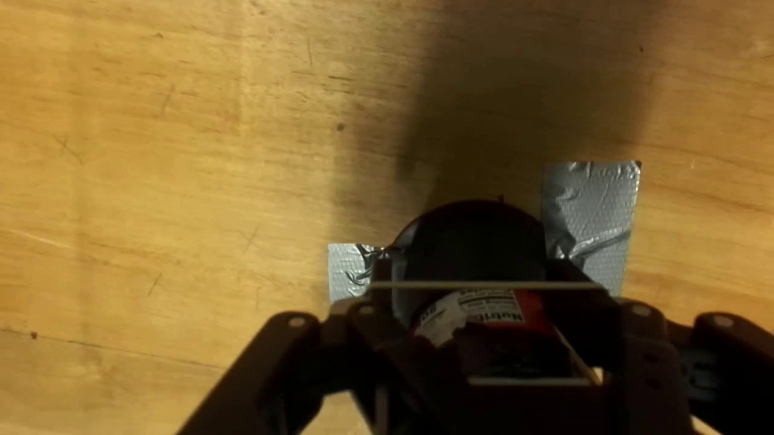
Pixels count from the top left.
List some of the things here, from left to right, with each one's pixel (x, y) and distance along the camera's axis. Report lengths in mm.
silver duct tape piece: [350, 265], 257 mm
silver duct tape piece: [588, 208], 239 mm

